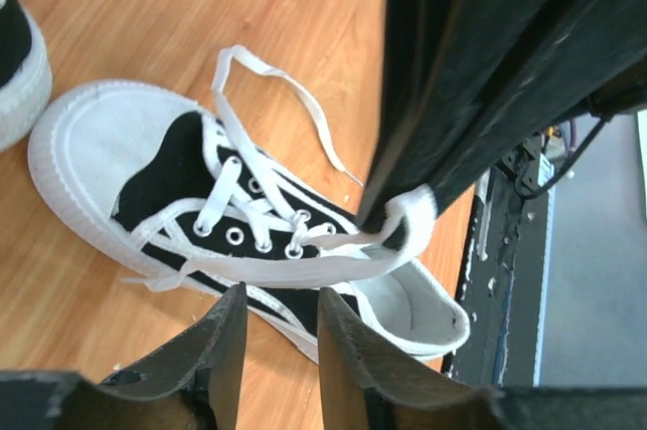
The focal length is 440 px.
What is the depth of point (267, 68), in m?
0.30
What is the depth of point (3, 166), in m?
0.21
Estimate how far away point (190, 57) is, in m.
0.27
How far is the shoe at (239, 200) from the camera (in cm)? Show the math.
Actual span ≈ 21.8 cm
Endpoints: (92, 82), (433, 358)
Span in pixels = √((433 − 92)² + (358 − 82)²) = 439 px
Depth = focal length × actual span ÷ span in pixels = 440 × 21.8 ÷ 439 = 21.8 cm
